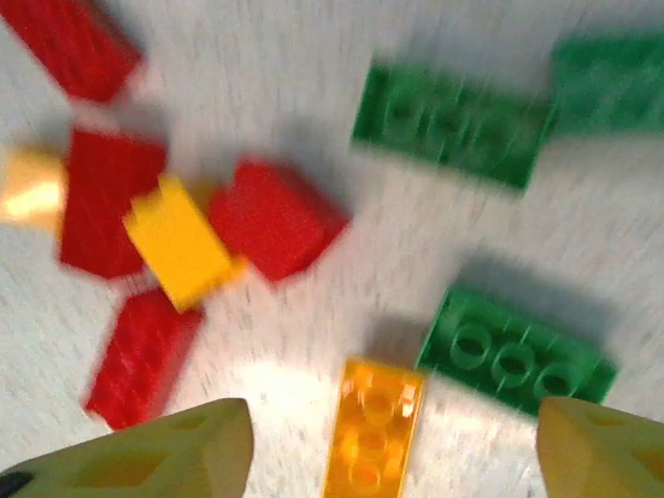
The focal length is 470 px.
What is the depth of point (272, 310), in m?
0.208
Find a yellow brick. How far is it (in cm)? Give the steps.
Pixel: (166, 229)
Edges: (147, 197), (208, 290)
Size in the image = sqrt((208 - 147)**2 + (290 - 197)**2) = 111 px
Actual size ~ 4.2 cm
Depth = focal length * actual size / size in the image = 470 * 4.2 / 111 = 17.8 cm
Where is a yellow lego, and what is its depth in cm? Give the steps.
Pixel: (381, 396)
Edges: (334, 433), (408, 448)
Size in the image = sqrt((408 - 334)**2 + (448 - 433)**2) = 76 px
Actual size ~ 3.0 cm
Depth = focal length * actual size / size in the image = 470 * 3.0 / 76 = 18.6 cm
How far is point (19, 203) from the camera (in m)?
0.203
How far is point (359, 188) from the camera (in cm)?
19.2
